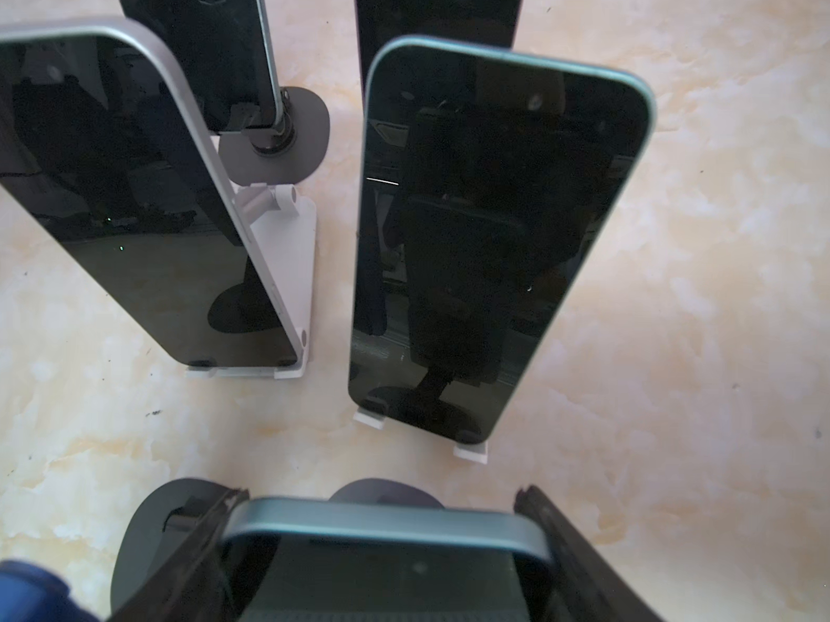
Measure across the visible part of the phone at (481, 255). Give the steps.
True size ~ 14.3 cm
Endpoints: (447, 437), (519, 54)
Apparent size = sqrt((519 - 447)**2 + (437 - 54)**2) = 390 px
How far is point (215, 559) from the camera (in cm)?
7.4
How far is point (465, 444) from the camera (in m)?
0.172
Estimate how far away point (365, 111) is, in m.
0.097
